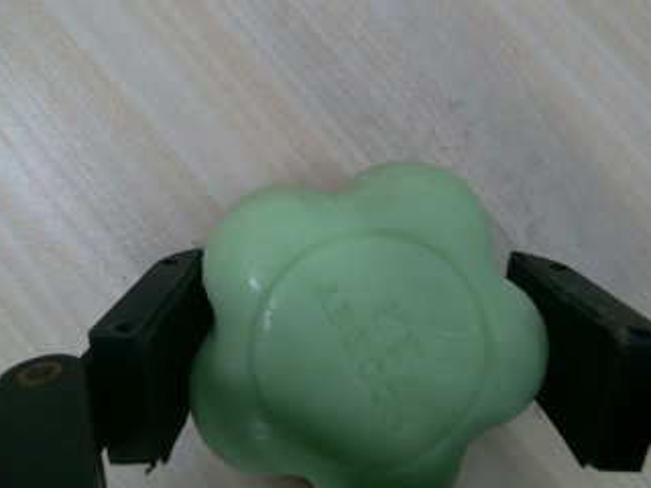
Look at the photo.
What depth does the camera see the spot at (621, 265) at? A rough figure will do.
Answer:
11 cm or so.
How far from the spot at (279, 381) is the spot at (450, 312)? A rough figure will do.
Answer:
Close to 3 cm.
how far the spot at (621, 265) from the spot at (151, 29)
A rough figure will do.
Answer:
Close to 13 cm.
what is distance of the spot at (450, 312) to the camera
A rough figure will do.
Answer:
Roughly 7 cm.
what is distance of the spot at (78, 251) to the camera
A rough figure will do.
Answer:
It's about 10 cm away.
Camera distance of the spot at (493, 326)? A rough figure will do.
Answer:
Somewhere near 7 cm.
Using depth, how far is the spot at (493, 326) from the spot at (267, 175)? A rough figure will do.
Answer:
Approximately 6 cm.
